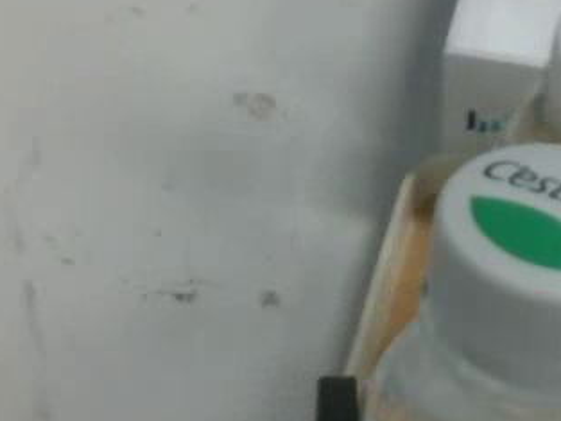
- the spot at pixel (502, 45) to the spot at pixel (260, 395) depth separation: 6.2 cm
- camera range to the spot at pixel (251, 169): 45.7 cm
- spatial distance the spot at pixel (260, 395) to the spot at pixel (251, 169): 10.0 cm
